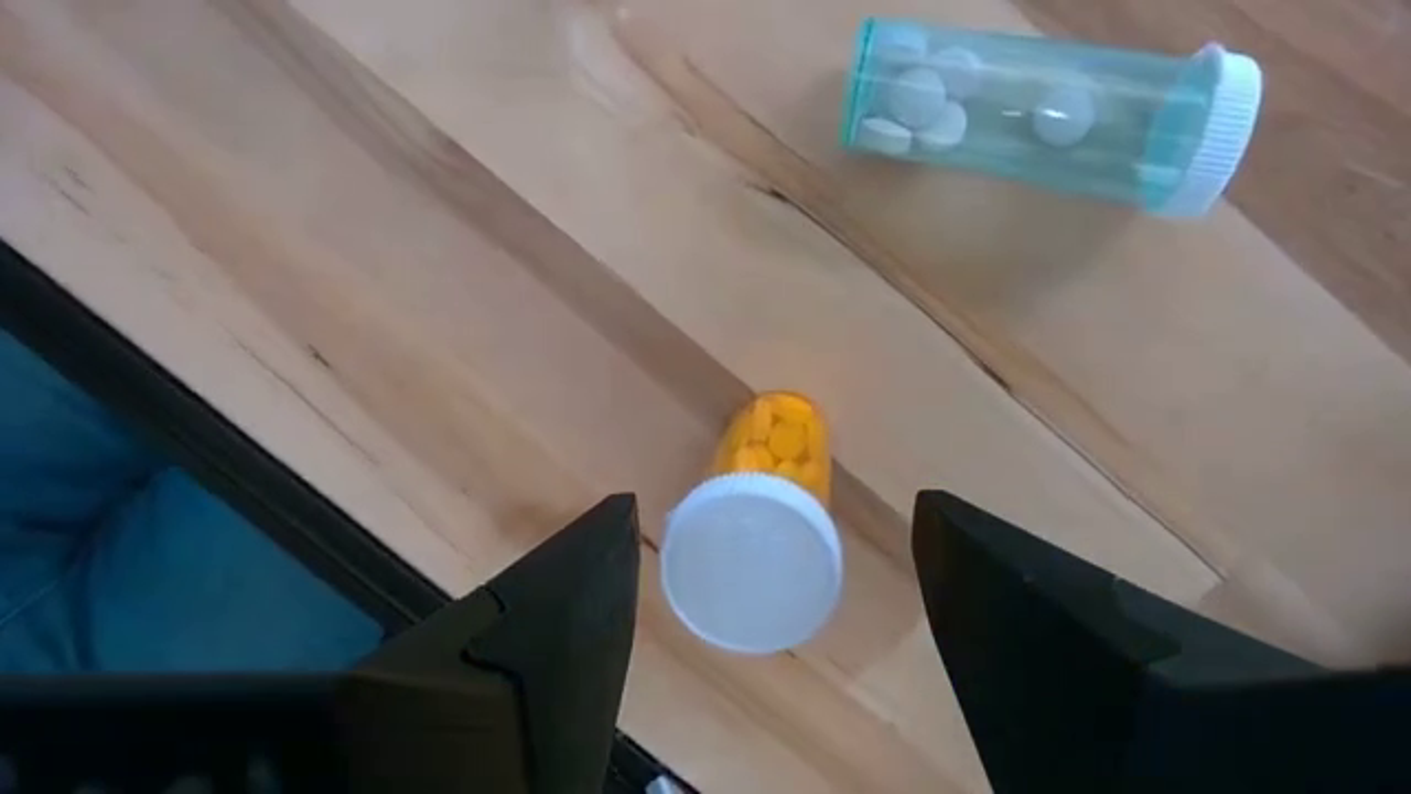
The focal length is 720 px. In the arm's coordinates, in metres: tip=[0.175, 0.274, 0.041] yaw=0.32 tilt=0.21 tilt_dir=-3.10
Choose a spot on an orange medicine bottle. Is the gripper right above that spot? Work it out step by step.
Orange medicine bottle: at (761, 530)
Going straight down, the gripper lands at: (785, 521)
Error right in the image ≈ -0.002 m
Error up in the image ≈ 0.003 m
Image right, in the arm's axes = (cos(yaw), sin(yaw)) = (cos(0.32), sin(0.32)) = (0.949, 0.315)
Image up, in the arm's axes = (-sin(yaw), cos(yaw)) = (-0.315, 0.949)
Move = error right * image right + error up * image up = -0.002 * (0.949, 0.315) + 0.003 * (-0.315, 0.949) = (-0.003, 0.002) m
New position = tip + move = (0.175, 0.274) + (-0.003, 0.002) = (0.172, 0.276) m
Distance to move = sqrt((-0.003)^2 + 0.002^2) = 0.004 m
Lined up (within 0.02 m)? 0.004 < 0.02, so yes
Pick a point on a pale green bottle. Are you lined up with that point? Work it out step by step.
Pale green bottle: at (1037, 100)
Going straight down, the gripper lands at: (785, 521)
Error right in the image ≈ 0.038 m
Error up in the image ≈ 0.063 m
Image right, in the arm's axes = (cos(yaw), sin(yaw)) = (cos(0.32), sin(0.32)) = (0.949, 0.315)
Image up, in the arm's axes = (-sin(yaw), cos(yaw)) = (-0.315, 0.949)
Move = error right * image right + error up * image up = 0.038 * (0.949, 0.315) + 0.063 * (-0.315, 0.949) = (0.016, 0.072) m
New position = tip + move = (0.175, 0.274) + (0.016, 0.072) = (0.191, 0.346) m
Distance to move = sqrt(0.016^2 + 0.072^2) = 0.074 m
Lined up (within 0.02 m)? 0.074 >= 0.02, so no
